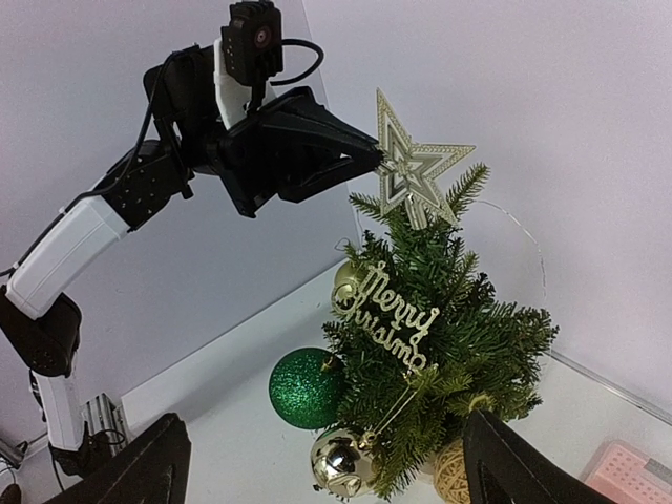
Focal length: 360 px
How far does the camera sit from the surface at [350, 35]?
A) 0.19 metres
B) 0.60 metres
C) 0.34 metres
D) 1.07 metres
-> B) 0.60 metres
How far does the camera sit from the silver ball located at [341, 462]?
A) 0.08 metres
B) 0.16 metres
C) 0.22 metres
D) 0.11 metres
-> C) 0.22 metres
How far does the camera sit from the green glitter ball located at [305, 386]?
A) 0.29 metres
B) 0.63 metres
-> A) 0.29 metres
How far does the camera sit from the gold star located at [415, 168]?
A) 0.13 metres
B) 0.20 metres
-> B) 0.20 metres
